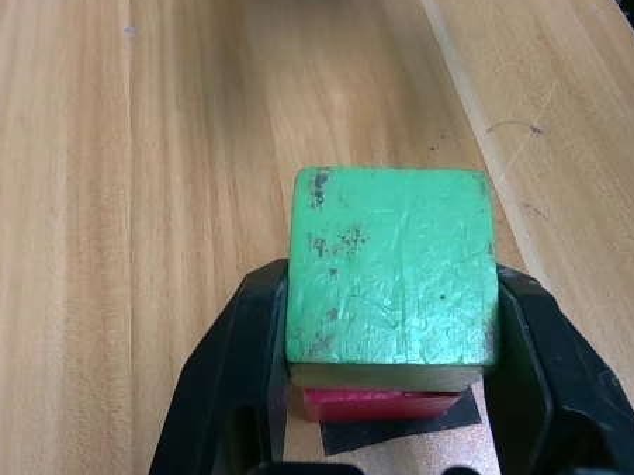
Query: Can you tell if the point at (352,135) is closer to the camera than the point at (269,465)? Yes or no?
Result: no
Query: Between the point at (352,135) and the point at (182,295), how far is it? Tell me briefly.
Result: They're about 9 cm apart.
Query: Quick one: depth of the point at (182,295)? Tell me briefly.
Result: I'd say 19 cm.
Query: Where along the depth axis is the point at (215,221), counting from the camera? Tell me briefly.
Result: The depth is 21 cm.
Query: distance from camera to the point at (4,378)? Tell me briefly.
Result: 18 cm or so.
